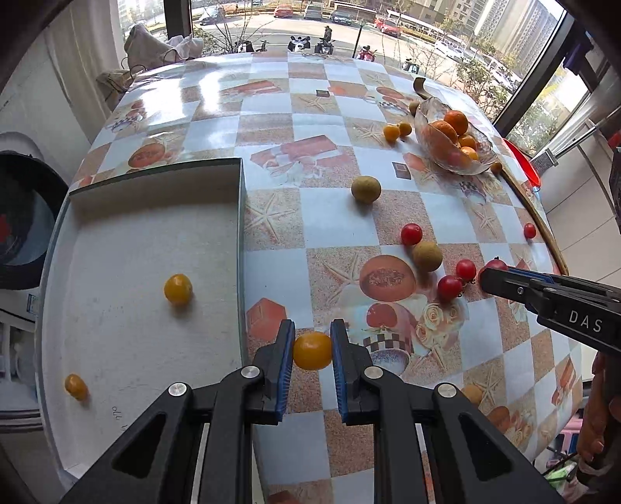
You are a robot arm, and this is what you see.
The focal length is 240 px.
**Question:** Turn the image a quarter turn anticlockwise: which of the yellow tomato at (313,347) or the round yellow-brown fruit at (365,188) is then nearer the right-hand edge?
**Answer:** the yellow tomato

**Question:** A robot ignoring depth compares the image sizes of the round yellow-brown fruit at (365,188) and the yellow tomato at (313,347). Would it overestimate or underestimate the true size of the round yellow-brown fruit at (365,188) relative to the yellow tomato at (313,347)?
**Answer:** underestimate

